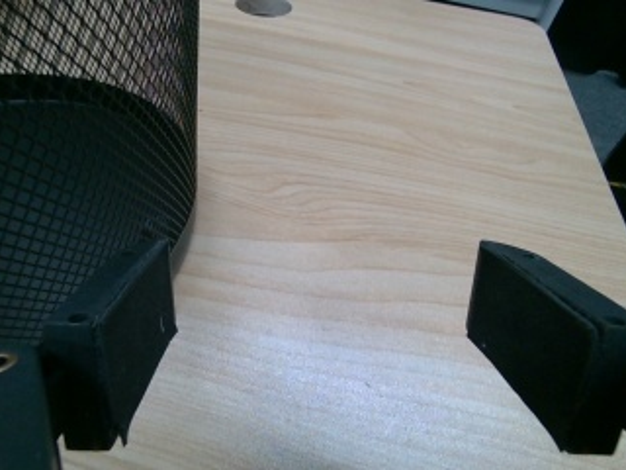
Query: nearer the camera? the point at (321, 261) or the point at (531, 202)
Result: point at (321, 261)
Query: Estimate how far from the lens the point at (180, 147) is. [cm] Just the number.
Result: 15.5
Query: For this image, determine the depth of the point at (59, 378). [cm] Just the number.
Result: 6.1
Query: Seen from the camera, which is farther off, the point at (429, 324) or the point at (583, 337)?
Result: point at (429, 324)
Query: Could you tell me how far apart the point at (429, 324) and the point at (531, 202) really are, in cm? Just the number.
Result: 10.4
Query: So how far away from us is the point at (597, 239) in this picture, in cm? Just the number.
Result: 21.8
